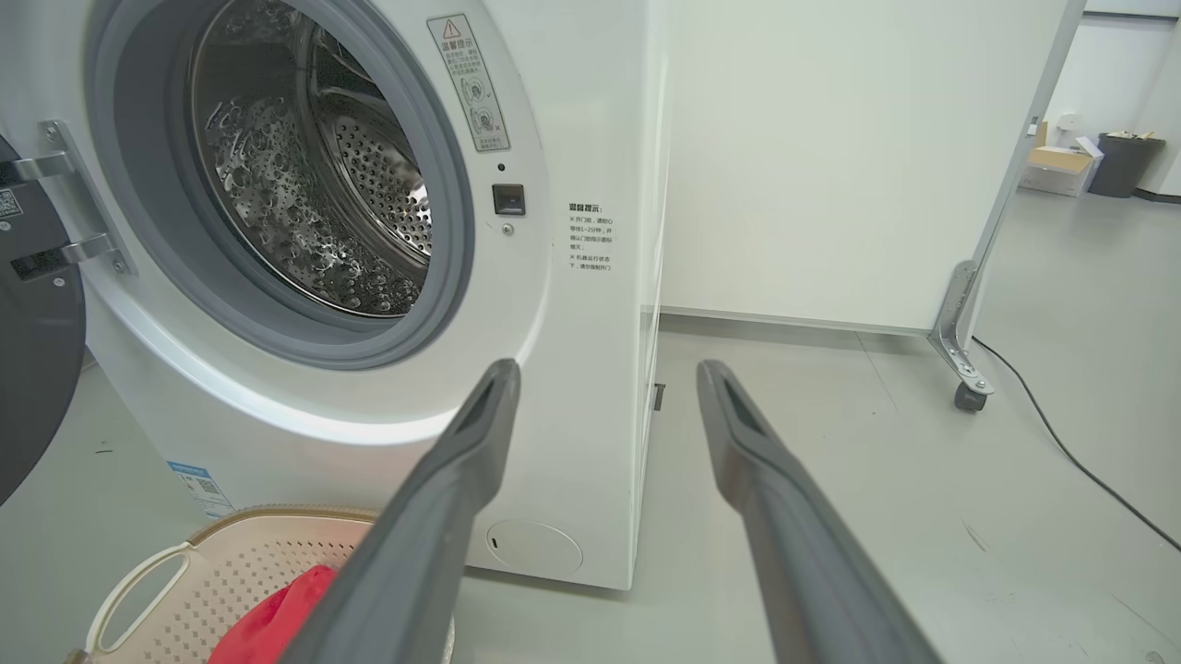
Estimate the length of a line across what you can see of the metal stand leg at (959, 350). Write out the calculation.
True size ≈ 24.5 cm
Opposite edges: (950, 281), (967, 409)
Size in pixels = √((967 − 950)² + (409 − 281)²) = 129 px
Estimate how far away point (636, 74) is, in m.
0.24
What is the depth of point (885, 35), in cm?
66.7
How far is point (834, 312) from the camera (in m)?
0.93
